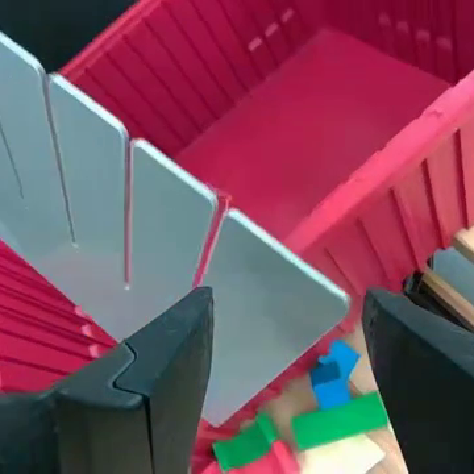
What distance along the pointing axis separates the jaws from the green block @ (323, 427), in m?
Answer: 0.219 meters
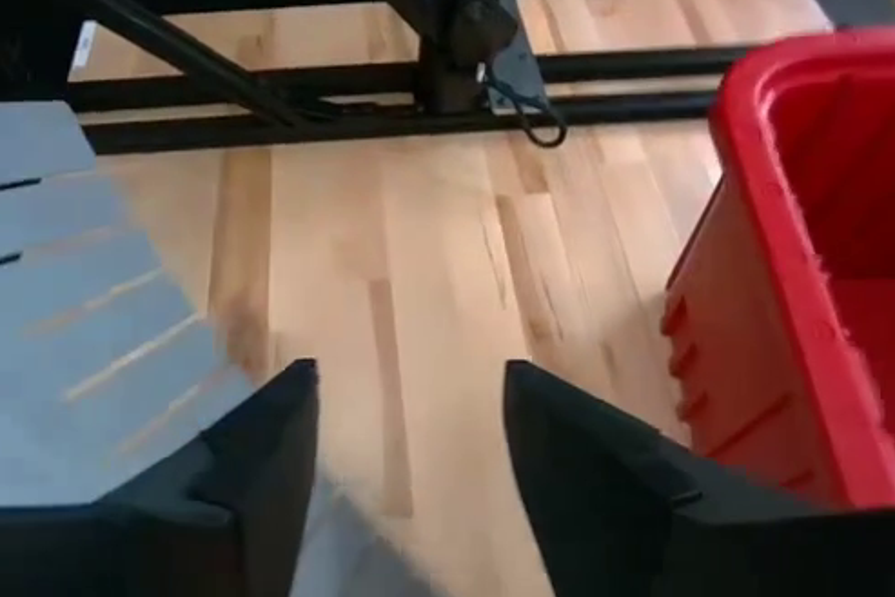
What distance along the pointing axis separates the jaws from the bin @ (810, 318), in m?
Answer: 0.102 meters
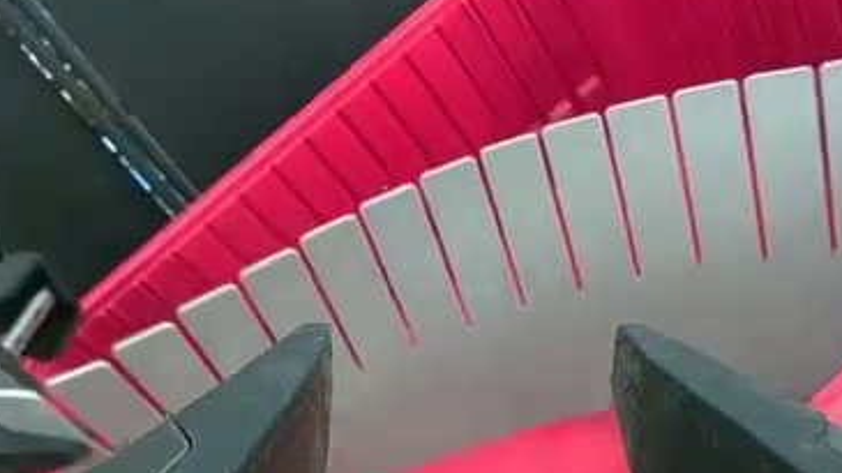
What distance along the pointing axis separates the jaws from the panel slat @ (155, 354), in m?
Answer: 0.233 meters
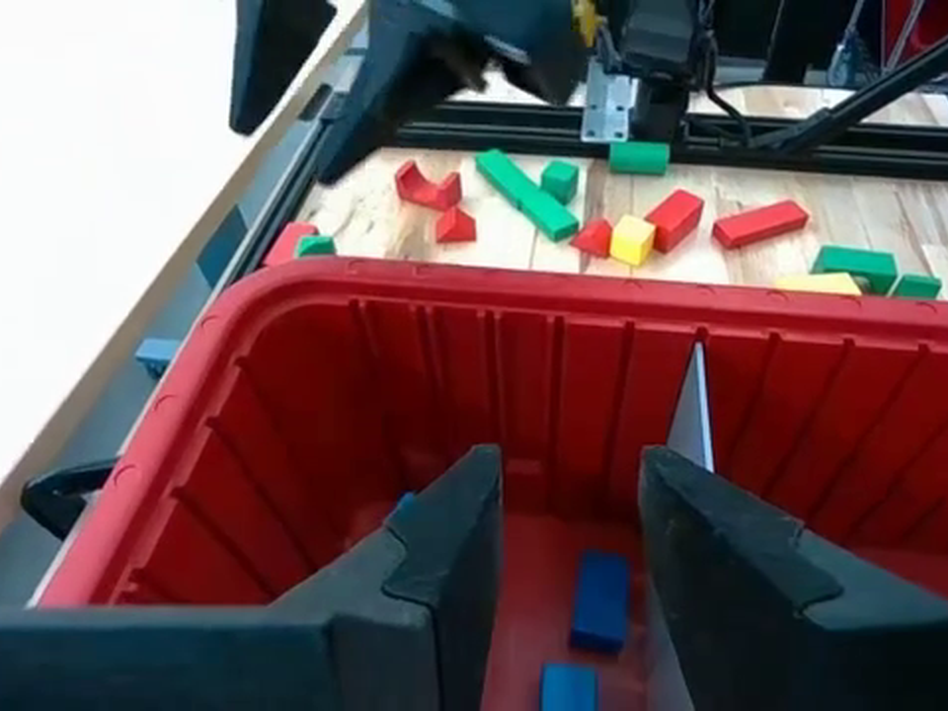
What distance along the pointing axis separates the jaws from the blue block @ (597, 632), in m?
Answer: 0.185 meters
